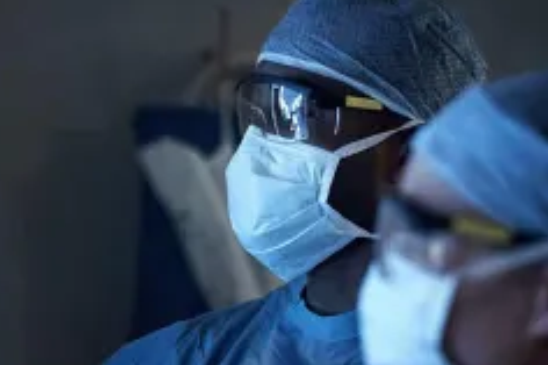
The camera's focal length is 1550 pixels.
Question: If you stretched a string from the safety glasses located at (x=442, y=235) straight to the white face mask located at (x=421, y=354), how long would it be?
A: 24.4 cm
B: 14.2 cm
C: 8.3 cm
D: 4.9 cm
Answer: C

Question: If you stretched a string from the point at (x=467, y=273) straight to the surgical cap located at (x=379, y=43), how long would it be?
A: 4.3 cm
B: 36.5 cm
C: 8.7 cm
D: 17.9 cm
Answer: B

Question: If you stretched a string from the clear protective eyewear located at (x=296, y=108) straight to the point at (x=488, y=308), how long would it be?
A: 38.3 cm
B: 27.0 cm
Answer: A

